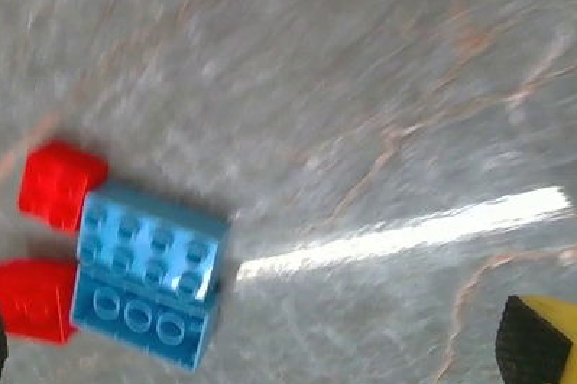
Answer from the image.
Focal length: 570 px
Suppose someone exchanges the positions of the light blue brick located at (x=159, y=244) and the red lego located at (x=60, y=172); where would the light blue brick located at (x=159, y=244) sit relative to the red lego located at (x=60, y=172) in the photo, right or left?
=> left
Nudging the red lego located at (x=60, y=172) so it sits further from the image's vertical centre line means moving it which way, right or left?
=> left
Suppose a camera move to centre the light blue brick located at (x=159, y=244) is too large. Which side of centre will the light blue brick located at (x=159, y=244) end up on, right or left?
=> right
